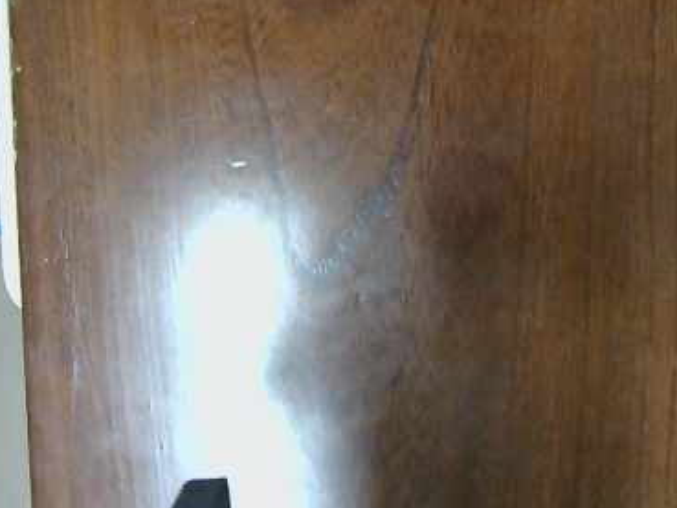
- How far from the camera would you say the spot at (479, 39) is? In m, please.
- approx. 0.271 m
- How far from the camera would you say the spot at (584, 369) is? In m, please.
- approx. 0.281 m
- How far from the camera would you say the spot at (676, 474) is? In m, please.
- approx. 0.282 m
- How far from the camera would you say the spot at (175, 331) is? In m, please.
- approx. 0.297 m
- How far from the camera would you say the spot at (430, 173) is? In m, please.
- approx. 0.279 m
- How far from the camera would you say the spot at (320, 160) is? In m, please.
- approx. 0.283 m
